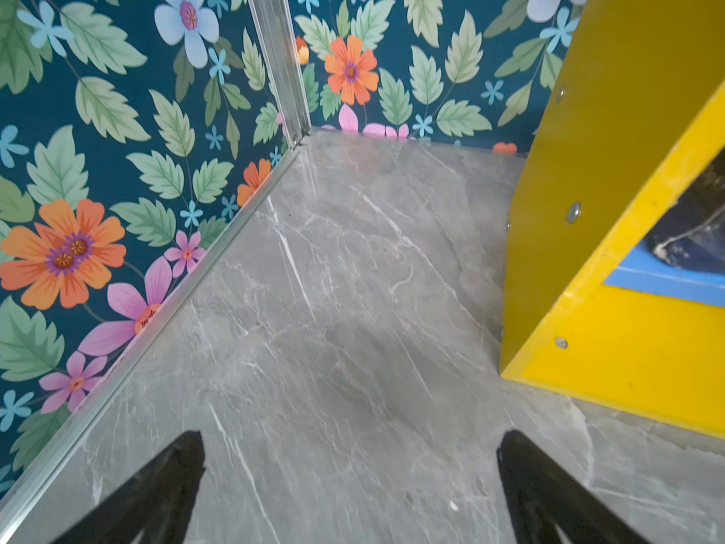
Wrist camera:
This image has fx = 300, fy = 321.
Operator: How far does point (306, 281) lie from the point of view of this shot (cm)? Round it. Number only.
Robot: 33
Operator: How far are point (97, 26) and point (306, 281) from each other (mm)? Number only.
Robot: 288
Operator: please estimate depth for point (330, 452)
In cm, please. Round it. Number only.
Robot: 23
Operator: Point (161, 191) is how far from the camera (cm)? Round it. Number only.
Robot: 36
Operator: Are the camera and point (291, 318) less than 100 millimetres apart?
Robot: no
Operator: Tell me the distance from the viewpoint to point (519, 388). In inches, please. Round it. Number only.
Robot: 10
